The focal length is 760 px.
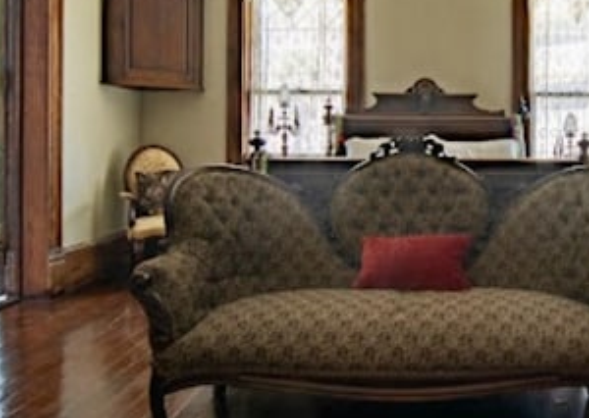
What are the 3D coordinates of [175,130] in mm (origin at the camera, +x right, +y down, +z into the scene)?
(-1033, -708, 6849)

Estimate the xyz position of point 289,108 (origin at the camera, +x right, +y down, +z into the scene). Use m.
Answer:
(-0.04, -0.88, 6.64)

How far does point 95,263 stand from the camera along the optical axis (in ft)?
20.0

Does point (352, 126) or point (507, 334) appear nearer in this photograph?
point (507, 334)

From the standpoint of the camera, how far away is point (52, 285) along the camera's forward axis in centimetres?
553

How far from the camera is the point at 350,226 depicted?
10.5ft

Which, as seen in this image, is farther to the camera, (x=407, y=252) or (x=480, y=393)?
(x=407, y=252)

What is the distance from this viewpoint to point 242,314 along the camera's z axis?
2.75 metres

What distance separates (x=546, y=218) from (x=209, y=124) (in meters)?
4.25

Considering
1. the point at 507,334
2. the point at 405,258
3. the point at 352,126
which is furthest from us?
the point at 352,126

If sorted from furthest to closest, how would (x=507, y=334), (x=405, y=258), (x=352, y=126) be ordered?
(x=352, y=126), (x=405, y=258), (x=507, y=334)

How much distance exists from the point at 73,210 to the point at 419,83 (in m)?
2.92

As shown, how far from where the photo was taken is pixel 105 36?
20.1 ft

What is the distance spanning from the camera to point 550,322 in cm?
252

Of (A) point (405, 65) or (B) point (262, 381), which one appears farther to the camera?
(A) point (405, 65)

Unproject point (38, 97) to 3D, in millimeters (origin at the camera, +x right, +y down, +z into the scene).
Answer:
(-1729, -780, 5386)

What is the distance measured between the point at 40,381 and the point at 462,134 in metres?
3.76

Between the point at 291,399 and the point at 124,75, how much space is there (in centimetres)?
363

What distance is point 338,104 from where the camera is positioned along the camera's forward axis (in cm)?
660

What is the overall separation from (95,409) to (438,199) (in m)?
1.62

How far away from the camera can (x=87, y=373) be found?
3771 millimetres

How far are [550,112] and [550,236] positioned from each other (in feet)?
12.2

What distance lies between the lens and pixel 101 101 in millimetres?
6175
